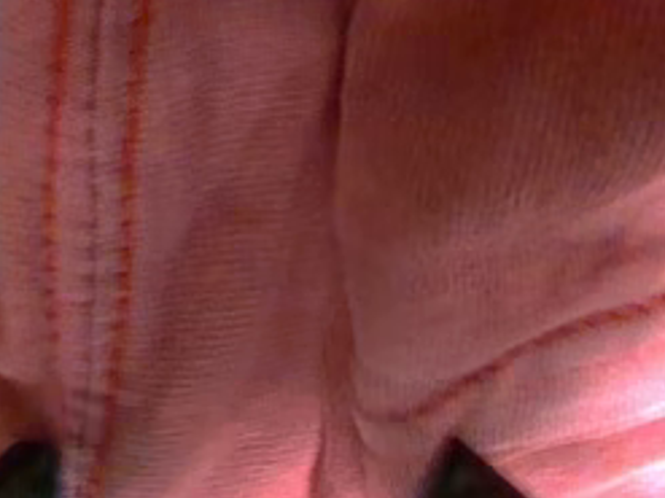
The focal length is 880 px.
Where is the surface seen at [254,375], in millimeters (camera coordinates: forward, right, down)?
(87, -8, 12)

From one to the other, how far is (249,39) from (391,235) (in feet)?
0.073

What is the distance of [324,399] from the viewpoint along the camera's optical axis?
0.299ft

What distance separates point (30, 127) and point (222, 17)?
0.020 meters

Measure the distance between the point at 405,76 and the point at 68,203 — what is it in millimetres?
33

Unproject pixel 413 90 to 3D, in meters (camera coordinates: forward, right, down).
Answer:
(0.078, 0.007, -0.014)

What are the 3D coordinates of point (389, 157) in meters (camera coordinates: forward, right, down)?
(0.080, 0.005, -0.008)

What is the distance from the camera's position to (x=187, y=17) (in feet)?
0.241

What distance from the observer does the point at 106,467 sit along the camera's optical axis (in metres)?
0.088

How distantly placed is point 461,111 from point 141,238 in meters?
0.031

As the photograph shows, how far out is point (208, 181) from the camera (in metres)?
0.080

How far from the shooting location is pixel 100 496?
9.0 centimetres

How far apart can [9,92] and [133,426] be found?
3.5cm

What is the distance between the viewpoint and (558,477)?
101 millimetres

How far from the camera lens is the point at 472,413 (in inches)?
3.64

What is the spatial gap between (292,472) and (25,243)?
37mm

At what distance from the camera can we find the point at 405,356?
8.7 cm

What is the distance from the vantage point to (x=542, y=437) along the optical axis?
96mm
